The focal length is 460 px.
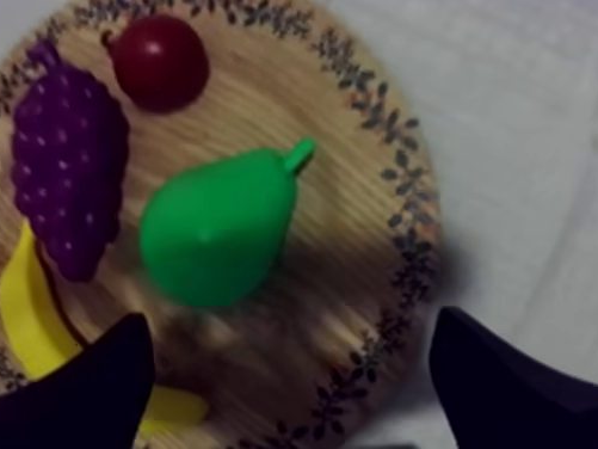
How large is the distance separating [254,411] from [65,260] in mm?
134

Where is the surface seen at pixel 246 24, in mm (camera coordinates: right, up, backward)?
(-30, 115, -247)

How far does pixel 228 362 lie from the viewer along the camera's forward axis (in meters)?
0.247

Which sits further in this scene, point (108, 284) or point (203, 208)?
point (108, 284)

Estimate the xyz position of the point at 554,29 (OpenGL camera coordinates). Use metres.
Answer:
(0.164, 0.125, -0.243)

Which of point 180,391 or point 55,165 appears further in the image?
point 180,391

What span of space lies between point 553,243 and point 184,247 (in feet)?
0.659

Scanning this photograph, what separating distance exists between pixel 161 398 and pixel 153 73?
0.168 m

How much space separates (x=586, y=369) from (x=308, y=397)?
17.2 centimetres

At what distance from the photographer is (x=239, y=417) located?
0.796 ft

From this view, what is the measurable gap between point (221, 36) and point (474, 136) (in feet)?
0.512

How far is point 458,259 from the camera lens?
243mm

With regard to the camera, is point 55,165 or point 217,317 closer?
point 55,165

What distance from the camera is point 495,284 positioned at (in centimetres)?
24.0

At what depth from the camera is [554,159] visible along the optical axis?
0.240 m

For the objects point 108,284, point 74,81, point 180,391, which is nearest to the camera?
point 74,81

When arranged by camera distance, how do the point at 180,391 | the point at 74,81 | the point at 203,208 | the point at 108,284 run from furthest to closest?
the point at 108,284, the point at 180,391, the point at 74,81, the point at 203,208

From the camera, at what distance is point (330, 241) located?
0.244 meters

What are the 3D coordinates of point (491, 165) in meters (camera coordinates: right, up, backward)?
(0.109, 0.033, -0.244)

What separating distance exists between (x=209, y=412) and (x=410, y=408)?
0.114 m

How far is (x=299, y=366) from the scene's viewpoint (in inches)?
9.51

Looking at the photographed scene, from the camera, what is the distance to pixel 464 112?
247 mm

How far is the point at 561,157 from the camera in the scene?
0.787 ft
